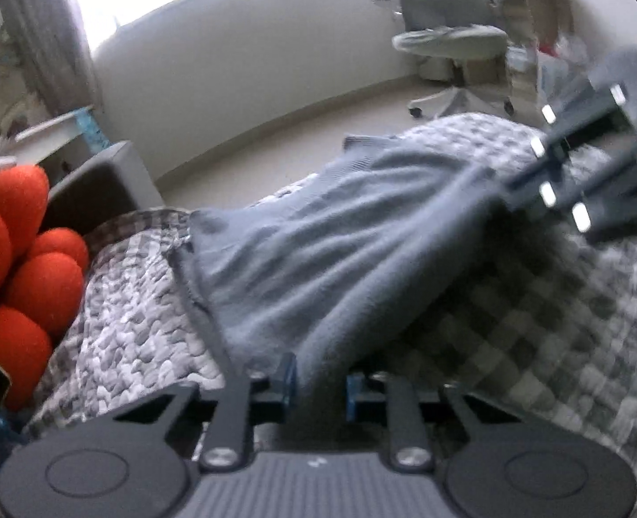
1. Quick one: depth of the bed at pixel (540,324) (meters)? Number only.
0.165
2. Quick one: depth of the point at (418,181) (meters)? Number only.
0.280
3. What is the depth value of the grey sweater at pixel (342,254) (meters)? Number only.
0.229
4. I'm trying to figure out if the point at (567,335) or the point at (187,320) is closer to the camera. Which?
point at (567,335)
5. Pick the nearer of the point at (417,437) and the point at (582,204).
point at (417,437)
6. How far is the grey sweater at pixel (342,254) from the bed at pixel (540,324) (meters)? Number only.
0.141
